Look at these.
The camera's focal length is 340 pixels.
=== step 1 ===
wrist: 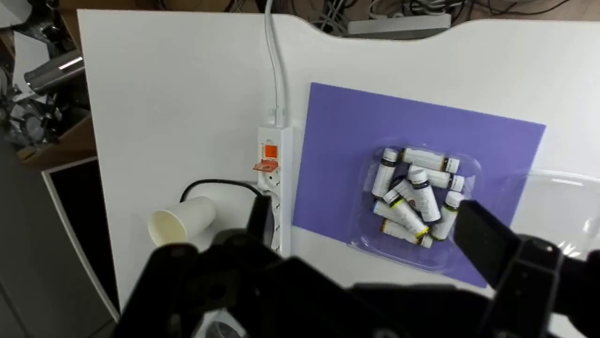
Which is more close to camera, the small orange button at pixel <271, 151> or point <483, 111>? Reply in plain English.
Pretty sure it's point <483, 111>.
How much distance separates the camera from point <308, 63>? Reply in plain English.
That's 53.7 centimetres.
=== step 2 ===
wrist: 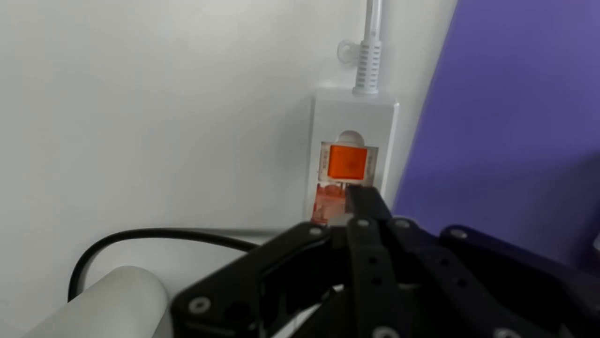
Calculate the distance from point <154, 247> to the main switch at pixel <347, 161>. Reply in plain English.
About 18.8 centimetres.
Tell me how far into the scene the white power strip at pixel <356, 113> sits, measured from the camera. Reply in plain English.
Its depth is about 19.1 centimetres.
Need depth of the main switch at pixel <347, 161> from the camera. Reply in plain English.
The depth is 20.3 centimetres.
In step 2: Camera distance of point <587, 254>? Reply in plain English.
It's 23.8 centimetres away.
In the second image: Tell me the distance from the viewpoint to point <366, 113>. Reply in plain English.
That's 19.0 centimetres.
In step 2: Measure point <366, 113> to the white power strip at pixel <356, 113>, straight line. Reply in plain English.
Best guess: 0.5 centimetres.
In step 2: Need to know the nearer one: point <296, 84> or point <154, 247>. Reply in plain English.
I'd say point <296, 84>.
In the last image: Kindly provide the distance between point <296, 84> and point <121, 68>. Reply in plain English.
approx 12.4 centimetres
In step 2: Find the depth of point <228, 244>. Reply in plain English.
That's 27.0 centimetres.
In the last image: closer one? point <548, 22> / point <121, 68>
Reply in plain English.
Point <548, 22>.
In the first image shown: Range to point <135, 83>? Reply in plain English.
Looks like 68.0 centimetres.
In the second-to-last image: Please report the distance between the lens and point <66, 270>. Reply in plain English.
Point <66, 270> sits about 146.8 centimetres away.
